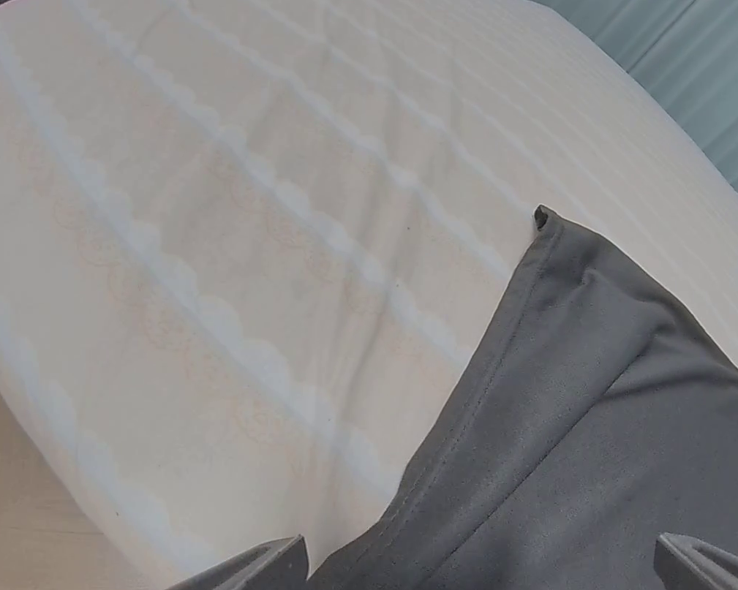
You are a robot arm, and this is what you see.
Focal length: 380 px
Prompt: Looking at this photo, what's the depth of the surface at (171, 245)?
Response: The camera sees the surface at (171, 245) at a depth of 18.2 centimeters.

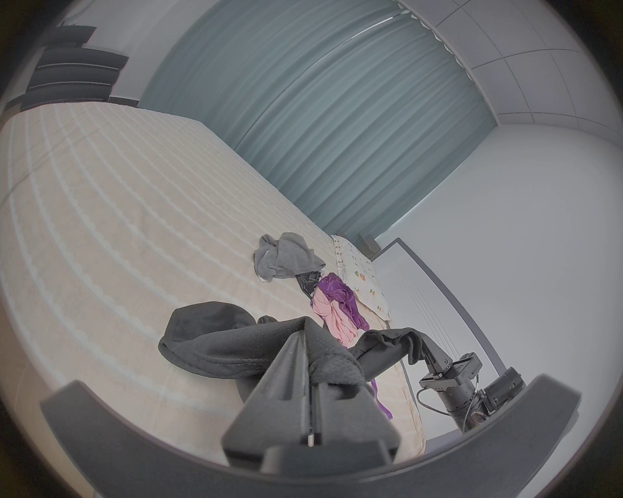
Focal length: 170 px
Prompt: Looking at this photo, what's the depth of the surface at (372, 277)?
Response: The camera sees the surface at (372, 277) at a depth of 114.9 centimeters.

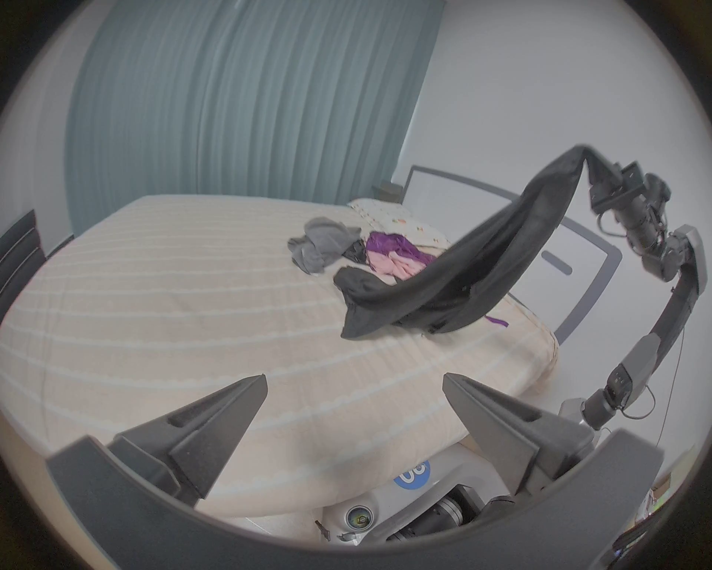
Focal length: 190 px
Prompt: Looking at this photo, what's the depth of the surface at (420, 216)?
Response: The camera sees the surface at (420, 216) at a depth of 132.6 centimeters.

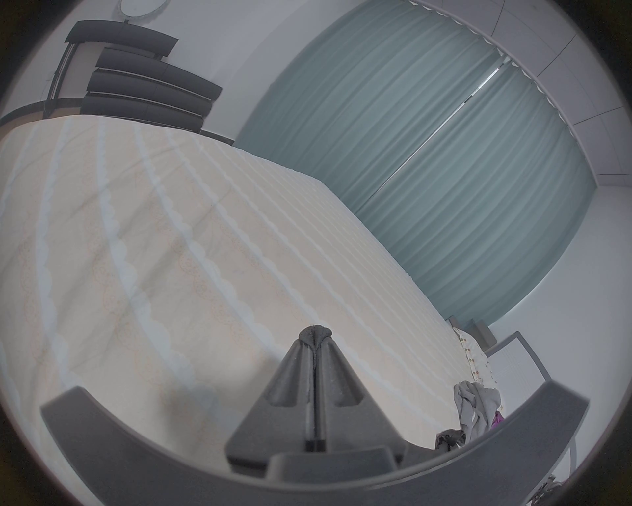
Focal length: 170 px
Prompt: Looking at this photo, what's the depth of the surface at (231, 326)?
Response: The camera sees the surface at (231, 326) at a depth of 13.6 centimeters.

